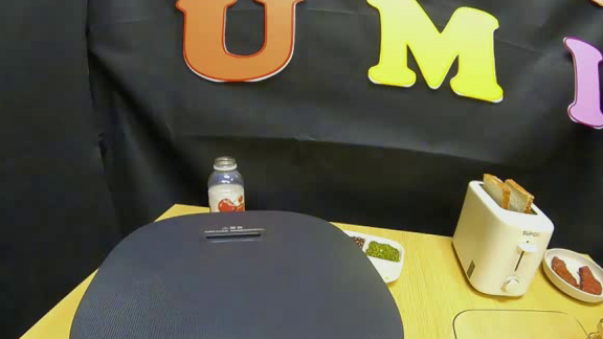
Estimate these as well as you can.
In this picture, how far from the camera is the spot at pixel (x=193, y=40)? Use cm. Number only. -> 73.6
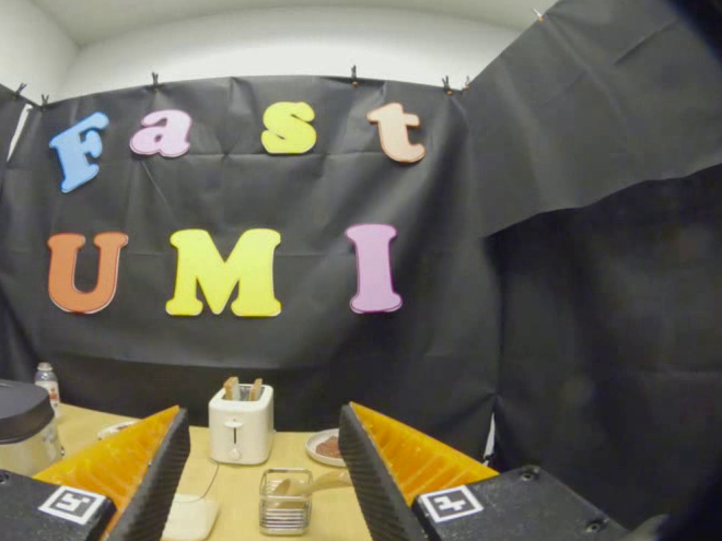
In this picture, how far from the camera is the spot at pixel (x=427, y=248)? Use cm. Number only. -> 112.3
